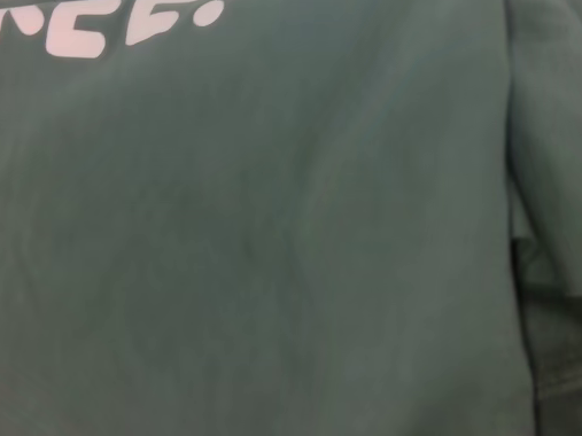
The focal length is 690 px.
Question: depth of the surface at (394, 184)
Answer: I'd say 23.0 centimeters.

Question: How much further away from here is the surface at (227, 122) than the surface at (260, 366)?
Answer: The surface at (227, 122) sits 3.8 centimeters further back.

Question: What depth would a depth sensor at the camera report for the surface at (146, 413)?
Answer: It's about 24.5 centimeters away.

Question: Is the surface at (30, 88) out past 14 centimeters from the camera? True or false?
Answer: True.

